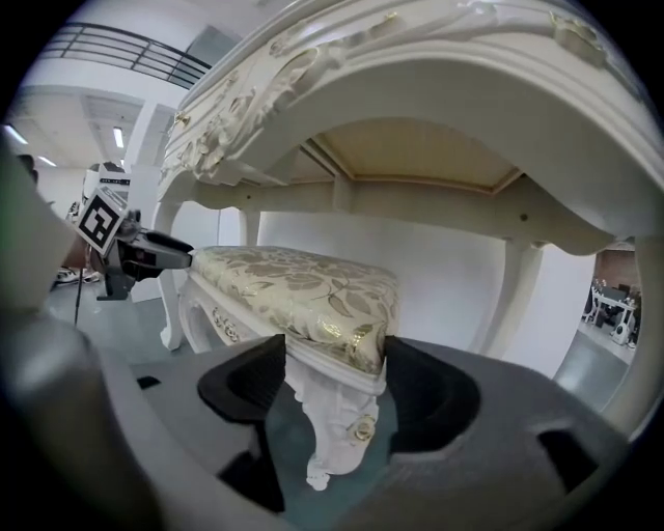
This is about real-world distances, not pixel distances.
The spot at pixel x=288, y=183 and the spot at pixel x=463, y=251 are 45.1 cm apart.
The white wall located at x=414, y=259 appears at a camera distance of 41.9 cm.
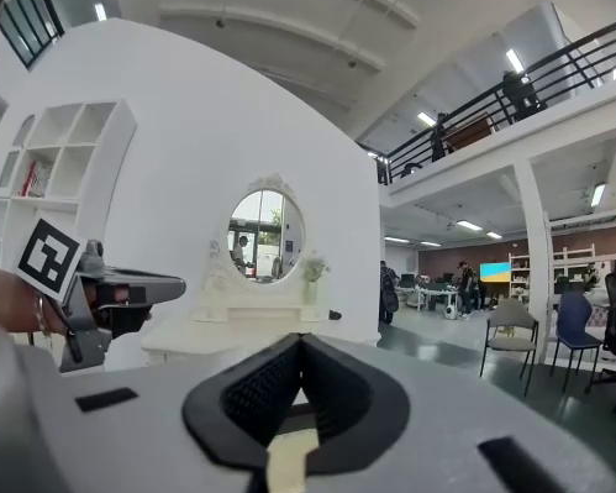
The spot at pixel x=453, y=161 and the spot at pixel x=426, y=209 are 195.3 cm apart.
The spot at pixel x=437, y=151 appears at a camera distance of 282.3 cm.
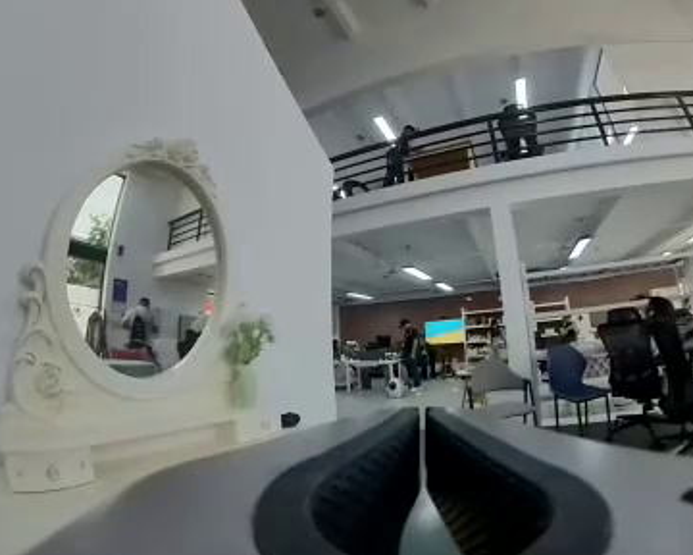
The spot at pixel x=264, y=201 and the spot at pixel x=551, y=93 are 546.5 cm apart.
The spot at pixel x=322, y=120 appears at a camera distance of 522.3 cm.
